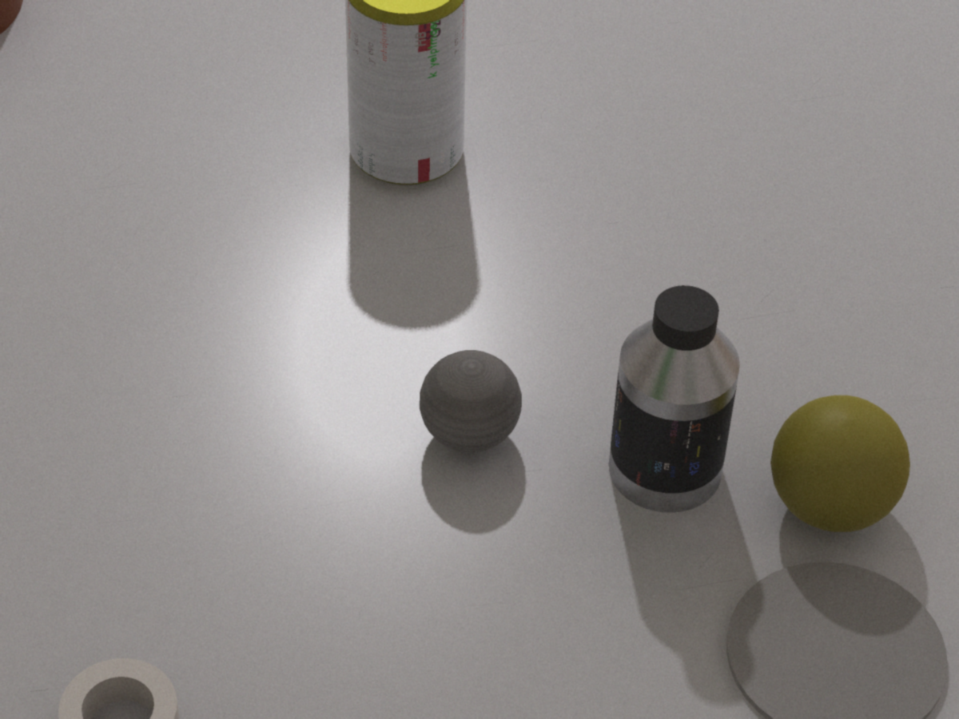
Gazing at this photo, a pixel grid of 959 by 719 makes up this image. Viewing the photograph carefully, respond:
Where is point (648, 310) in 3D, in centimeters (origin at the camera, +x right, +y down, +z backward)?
(9.1, -2.7, -114.6)

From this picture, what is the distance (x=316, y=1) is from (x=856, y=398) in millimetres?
479

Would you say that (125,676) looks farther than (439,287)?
No

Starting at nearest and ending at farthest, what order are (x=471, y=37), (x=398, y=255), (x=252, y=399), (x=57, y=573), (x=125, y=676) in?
(x=125, y=676)
(x=57, y=573)
(x=252, y=399)
(x=398, y=255)
(x=471, y=37)

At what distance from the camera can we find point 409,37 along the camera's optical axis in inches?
44.37

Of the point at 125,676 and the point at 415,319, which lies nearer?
the point at 125,676

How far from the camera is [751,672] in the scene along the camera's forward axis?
98.1 centimetres

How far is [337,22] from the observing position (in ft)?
4.296

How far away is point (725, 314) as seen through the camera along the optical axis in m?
1.145

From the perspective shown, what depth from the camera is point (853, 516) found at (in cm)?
100.8

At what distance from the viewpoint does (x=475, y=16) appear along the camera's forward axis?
4.321 feet

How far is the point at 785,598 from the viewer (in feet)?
3.316

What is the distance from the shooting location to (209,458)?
1.068 meters

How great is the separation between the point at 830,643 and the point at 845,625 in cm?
1.4

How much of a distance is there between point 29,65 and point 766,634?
0.579m

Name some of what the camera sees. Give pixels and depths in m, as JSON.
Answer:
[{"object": "ball", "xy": [470, 401], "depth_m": 1.037}, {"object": "bottle", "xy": [674, 404], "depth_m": 0.992}]

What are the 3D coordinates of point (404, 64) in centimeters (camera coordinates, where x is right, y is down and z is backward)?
(-4.0, -15.9, -114.0)

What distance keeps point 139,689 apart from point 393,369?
237 mm
